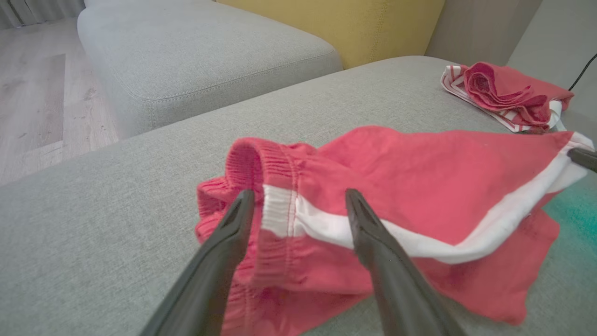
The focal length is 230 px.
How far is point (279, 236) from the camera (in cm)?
10.2
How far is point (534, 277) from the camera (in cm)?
14.2
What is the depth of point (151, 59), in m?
0.477
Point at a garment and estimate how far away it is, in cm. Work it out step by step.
Location: (525, 101)
Opposite edges: (495, 118), (514, 69)
Apparent size = √((514 - 495)² + (118 - 69)²) = 53 px
True size ≈ 6.7 cm
Distance = focal length × true size / apparent size = 230 × 6.7 / 53 = 29.1 cm
